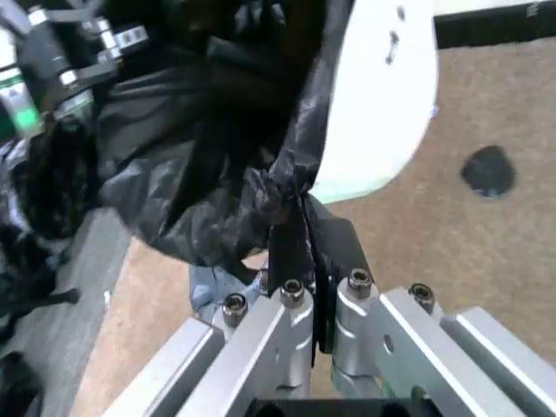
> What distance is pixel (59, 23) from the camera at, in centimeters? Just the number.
19.9
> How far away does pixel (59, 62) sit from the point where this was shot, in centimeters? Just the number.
20.1
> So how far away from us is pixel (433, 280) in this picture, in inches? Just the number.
15.4
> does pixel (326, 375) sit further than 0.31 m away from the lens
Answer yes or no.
Yes
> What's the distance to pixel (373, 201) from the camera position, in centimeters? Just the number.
47.3
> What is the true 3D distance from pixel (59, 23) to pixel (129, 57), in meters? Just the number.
0.050
